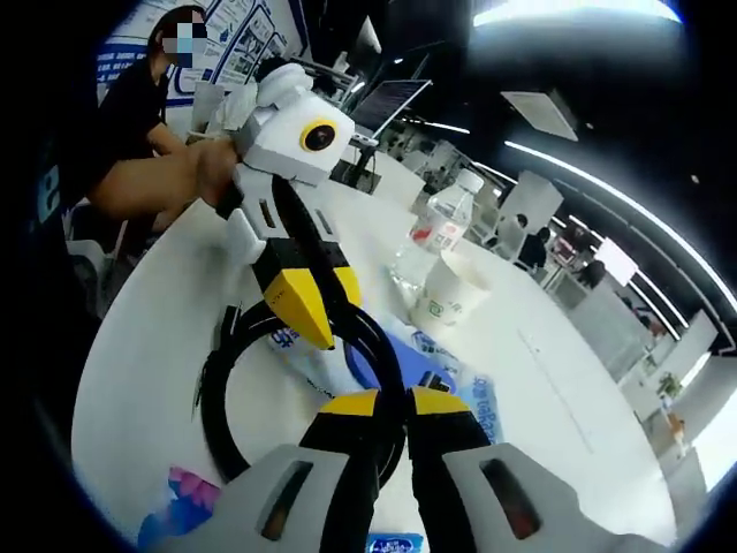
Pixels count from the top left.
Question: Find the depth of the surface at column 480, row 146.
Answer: roughly 474 centimeters

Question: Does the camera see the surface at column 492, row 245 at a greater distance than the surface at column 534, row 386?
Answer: yes

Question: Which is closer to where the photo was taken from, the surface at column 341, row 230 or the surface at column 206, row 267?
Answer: the surface at column 206, row 267

